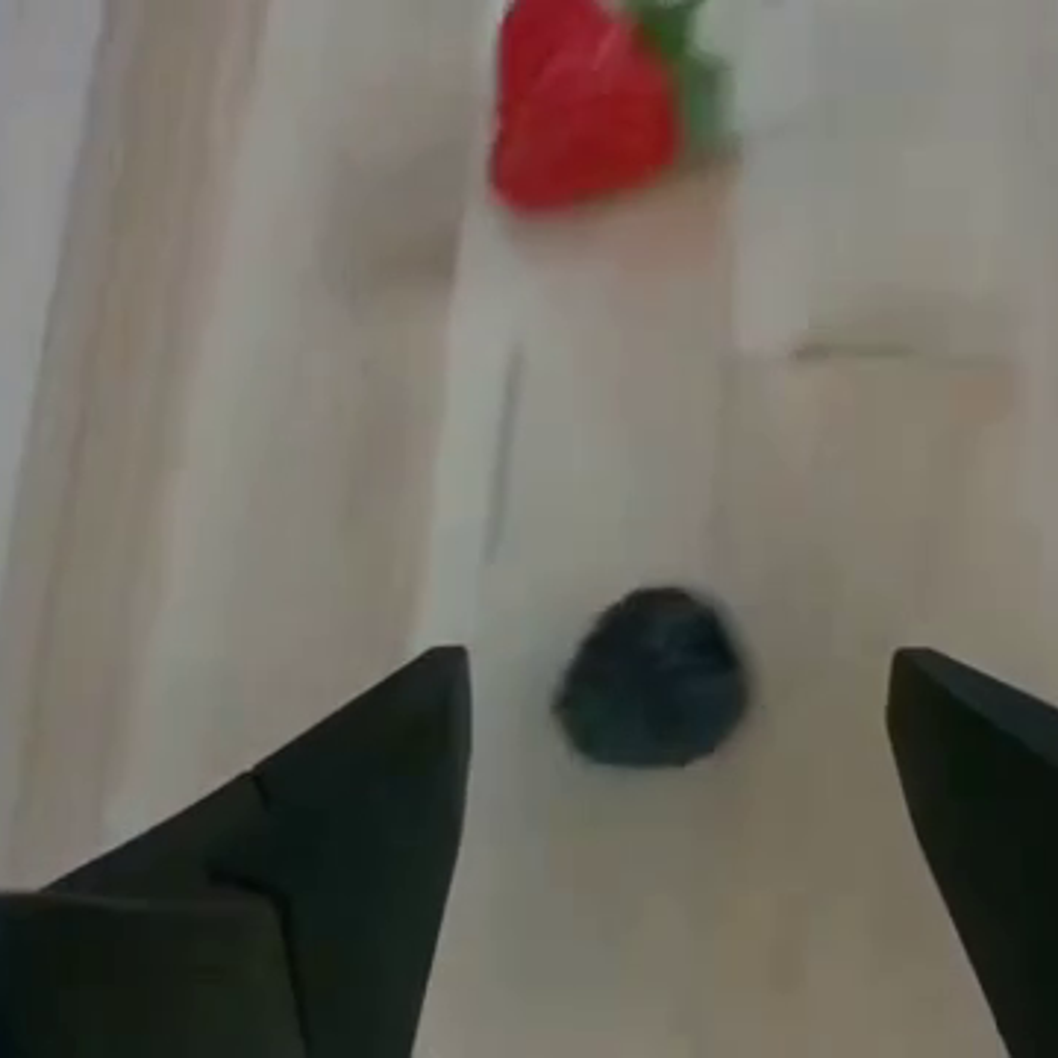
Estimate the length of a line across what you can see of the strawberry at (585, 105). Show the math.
Real span ≈ 3.6 cm
Edge pixels: (498, 105), (715, 105)
Span in pixels = 715 - 498 = 217 px
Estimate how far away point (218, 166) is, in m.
0.173
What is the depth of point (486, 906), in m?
0.138
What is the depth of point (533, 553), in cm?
14.8
